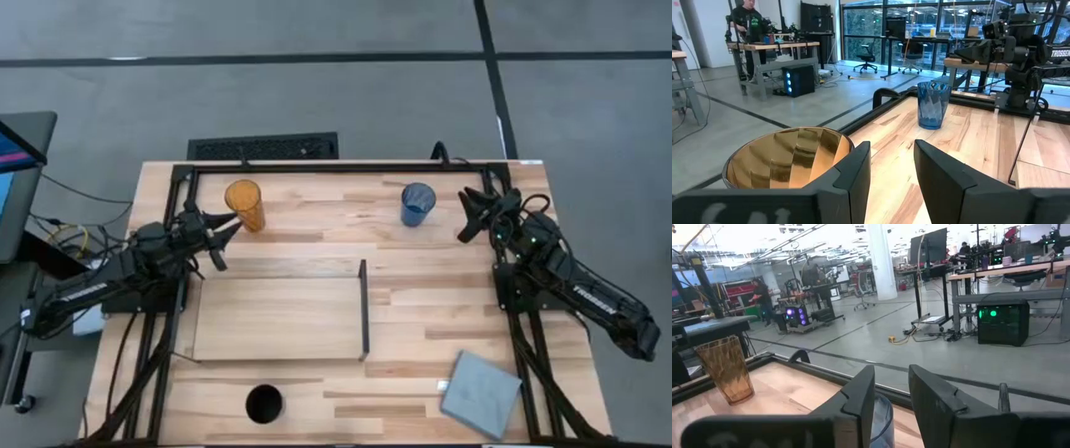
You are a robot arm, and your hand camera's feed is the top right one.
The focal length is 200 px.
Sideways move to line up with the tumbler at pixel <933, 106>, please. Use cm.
Right 14.3 centimetres

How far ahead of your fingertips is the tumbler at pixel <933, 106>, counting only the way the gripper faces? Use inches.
About 15.3 inches

